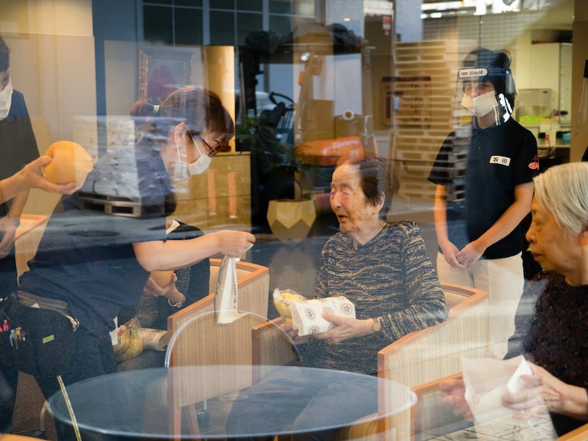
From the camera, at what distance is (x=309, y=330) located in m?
2.31

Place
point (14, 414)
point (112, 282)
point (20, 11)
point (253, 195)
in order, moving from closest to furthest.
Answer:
point (112, 282) → point (14, 414) → point (20, 11) → point (253, 195)

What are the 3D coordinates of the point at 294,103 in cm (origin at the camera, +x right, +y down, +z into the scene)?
(0, -118, 770)

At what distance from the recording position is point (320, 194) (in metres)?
6.96

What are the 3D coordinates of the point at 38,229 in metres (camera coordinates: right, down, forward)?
(-1.04, 0.04, 3.14)

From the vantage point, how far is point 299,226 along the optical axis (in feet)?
22.6

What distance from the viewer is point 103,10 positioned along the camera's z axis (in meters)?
6.06

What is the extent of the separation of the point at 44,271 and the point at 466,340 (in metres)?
1.30

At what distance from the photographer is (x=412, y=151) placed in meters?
8.50

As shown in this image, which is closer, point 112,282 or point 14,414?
point 112,282

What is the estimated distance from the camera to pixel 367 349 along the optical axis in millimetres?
2278

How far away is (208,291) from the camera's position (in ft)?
8.54

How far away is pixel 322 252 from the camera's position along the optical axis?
106 inches

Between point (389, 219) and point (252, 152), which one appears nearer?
point (389, 219)

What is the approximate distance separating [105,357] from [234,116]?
5072 mm

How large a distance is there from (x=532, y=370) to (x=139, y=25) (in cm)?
545

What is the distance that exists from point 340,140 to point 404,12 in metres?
1.78

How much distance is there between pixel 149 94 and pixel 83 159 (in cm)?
349

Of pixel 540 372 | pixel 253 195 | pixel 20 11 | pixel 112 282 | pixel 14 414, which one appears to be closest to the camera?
pixel 540 372

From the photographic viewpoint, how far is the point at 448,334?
231 cm

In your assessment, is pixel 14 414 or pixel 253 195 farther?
pixel 253 195

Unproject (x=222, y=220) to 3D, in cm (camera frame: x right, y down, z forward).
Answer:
(-64, 0, 684)

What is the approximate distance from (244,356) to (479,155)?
1599 mm
